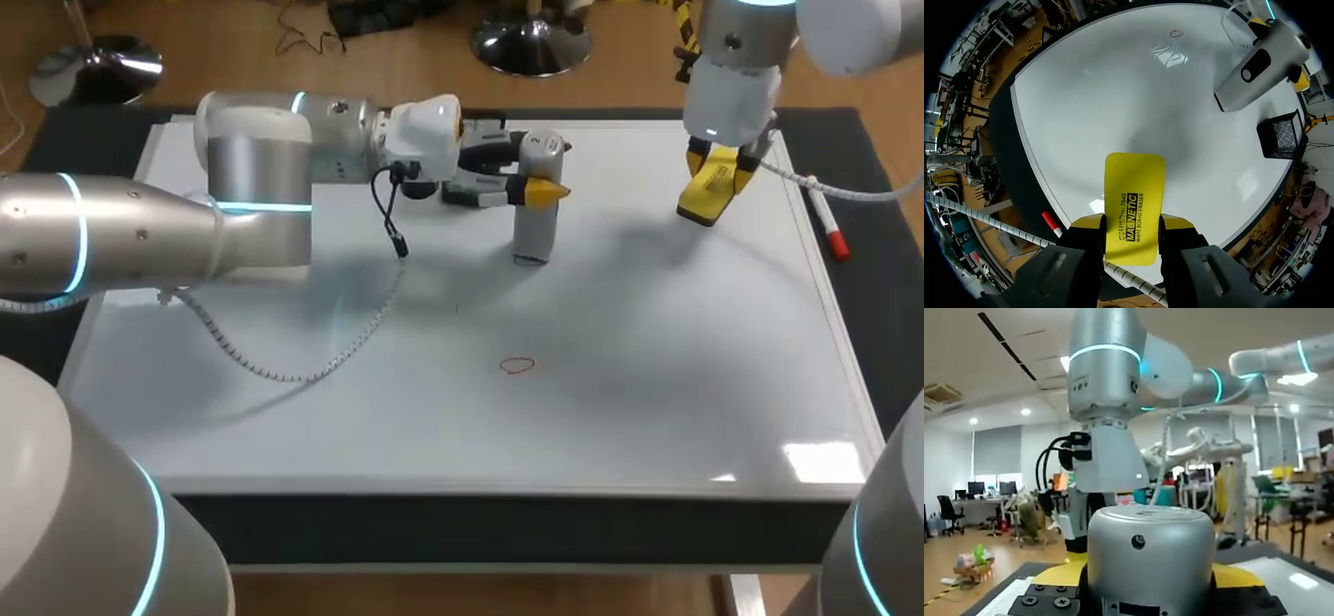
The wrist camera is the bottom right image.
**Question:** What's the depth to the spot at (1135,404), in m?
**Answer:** 0.277

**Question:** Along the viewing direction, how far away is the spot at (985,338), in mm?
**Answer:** 1959

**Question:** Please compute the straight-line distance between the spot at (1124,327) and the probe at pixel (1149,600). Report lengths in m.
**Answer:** 0.295

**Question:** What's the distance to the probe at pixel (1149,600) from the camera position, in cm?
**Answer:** 6.7

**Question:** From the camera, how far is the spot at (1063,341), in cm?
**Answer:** 240.1

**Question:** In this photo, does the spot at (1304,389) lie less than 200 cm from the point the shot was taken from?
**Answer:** no

